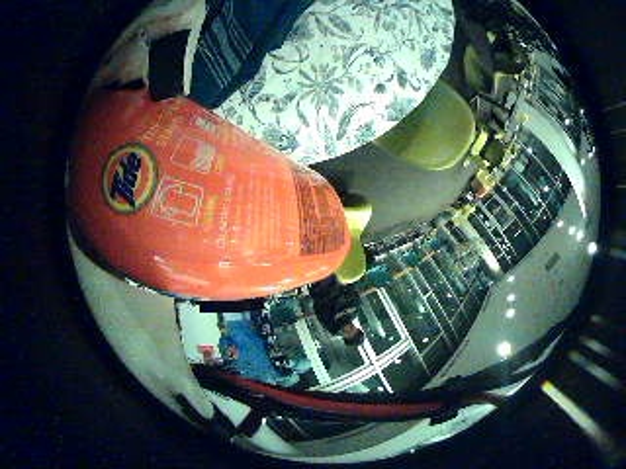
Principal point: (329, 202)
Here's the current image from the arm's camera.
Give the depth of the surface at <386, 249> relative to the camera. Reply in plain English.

From the viewpoint of this photo, the surface at <386, 249> is 331 cm away.

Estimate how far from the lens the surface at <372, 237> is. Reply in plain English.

The image puts the surface at <372, 237> at a depth of 313 cm.

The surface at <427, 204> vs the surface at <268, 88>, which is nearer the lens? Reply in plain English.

Comparing the surface at <427, 204> with the surface at <268, 88>, the nearer to the camera is the surface at <268, 88>.

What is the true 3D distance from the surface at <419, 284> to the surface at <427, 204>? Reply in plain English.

The actual distance between the surface at <419, 284> and the surface at <427, 204> is close to 209 cm.

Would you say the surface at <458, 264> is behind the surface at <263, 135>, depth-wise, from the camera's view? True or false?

true

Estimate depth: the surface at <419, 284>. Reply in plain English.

The surface at <419, 284> sits 308 cm from the camera.

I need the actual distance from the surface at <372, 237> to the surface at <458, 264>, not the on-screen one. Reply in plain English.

A string stretched from the surface at <372, 237> to the surface at <458, 264> would measure 293 cm.

